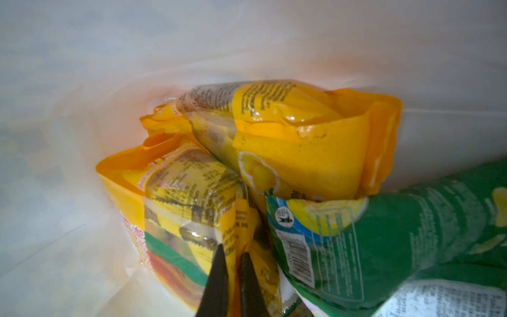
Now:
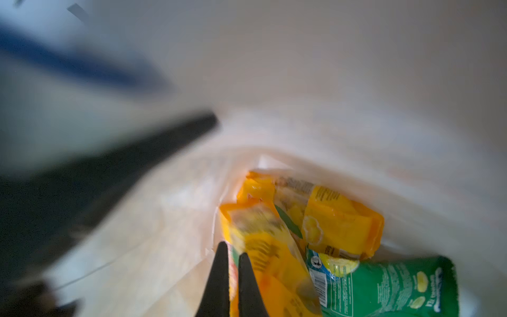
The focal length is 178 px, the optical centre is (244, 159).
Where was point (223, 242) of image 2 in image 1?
moved
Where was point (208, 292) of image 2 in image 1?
on the gripper
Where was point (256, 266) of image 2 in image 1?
moved
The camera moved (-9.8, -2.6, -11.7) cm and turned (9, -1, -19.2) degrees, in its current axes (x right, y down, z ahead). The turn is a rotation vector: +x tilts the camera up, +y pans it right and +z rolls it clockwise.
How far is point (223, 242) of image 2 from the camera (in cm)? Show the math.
Match in image 1: it moved, so can't triangulate
Estimated depth ≈ 9.9 cm
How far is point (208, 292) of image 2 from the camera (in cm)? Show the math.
Match in image 1: it moves with the camera, so can't triangulate
Estimated depth ≈ 6.8 cm
